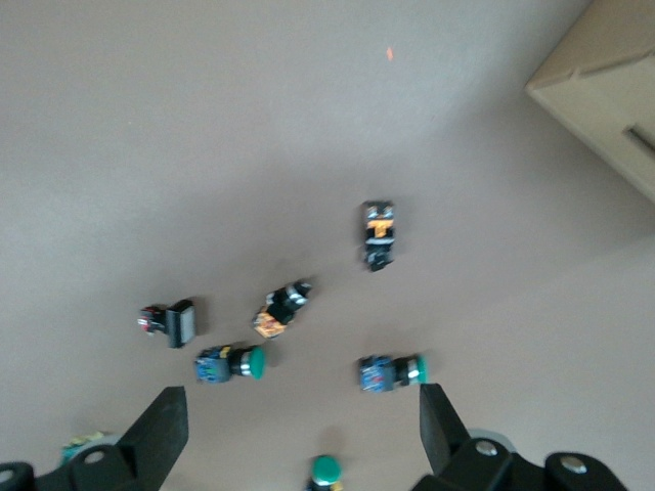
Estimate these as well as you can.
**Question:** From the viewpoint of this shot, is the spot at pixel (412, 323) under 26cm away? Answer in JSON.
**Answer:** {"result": false}

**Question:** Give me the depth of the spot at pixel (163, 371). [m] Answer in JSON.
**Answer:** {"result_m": 0.510}

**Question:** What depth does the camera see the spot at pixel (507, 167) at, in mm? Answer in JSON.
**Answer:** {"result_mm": 433}

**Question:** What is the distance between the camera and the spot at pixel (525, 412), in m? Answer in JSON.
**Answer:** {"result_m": 0.514}

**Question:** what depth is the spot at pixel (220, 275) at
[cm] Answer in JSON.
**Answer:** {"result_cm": 47.4}

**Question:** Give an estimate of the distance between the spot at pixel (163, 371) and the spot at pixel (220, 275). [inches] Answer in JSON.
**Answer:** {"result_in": 6.2}

